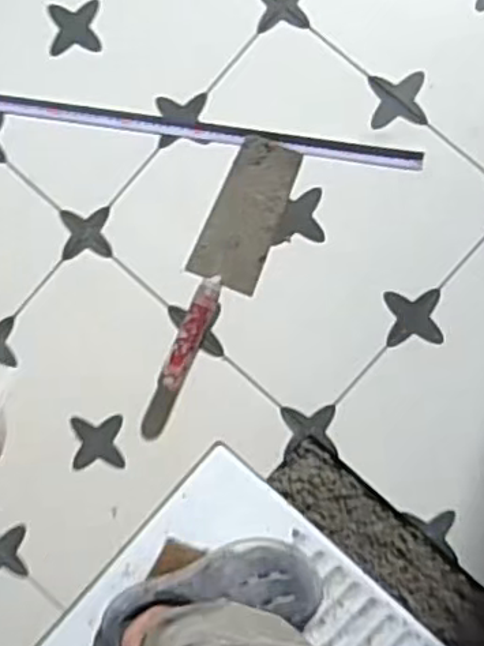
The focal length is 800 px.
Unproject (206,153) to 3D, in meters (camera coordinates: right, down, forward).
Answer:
(-0.048, -0.222, 1.047)

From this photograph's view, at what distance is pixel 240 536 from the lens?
103.3 cm

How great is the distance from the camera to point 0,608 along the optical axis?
3.447 feet

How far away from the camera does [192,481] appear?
104.3 centimetres

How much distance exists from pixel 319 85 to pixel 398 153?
0.435ft

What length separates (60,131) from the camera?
3.493 ft

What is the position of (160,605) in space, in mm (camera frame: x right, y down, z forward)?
(-102, 347, 981)

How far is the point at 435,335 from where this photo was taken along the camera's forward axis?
3.357ft

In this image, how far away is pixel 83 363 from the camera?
1.053m

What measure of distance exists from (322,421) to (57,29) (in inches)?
24.74

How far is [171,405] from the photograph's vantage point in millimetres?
1043

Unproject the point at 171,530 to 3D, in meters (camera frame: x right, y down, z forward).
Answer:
(-0.094, 0.270, 1.041)

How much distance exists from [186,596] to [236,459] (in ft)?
0.587

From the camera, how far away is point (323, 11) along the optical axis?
1.050m

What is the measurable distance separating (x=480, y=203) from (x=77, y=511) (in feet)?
2.137

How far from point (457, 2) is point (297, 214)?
1.108 feet

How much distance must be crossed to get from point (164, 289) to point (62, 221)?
166 millimetres

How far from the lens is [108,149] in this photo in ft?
3.478
